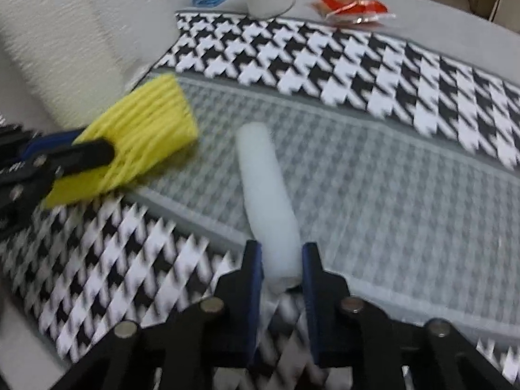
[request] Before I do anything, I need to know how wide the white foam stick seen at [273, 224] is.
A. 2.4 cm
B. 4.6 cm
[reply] A. 2.4 cm
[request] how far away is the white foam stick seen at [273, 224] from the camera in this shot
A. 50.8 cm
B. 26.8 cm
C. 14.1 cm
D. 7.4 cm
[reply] C. 14.1 cm
